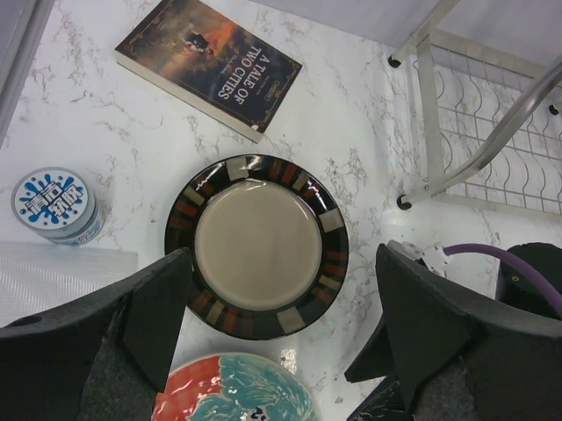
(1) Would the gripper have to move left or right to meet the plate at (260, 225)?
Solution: Left.
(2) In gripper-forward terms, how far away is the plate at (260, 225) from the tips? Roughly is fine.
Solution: Roughly 7 in.
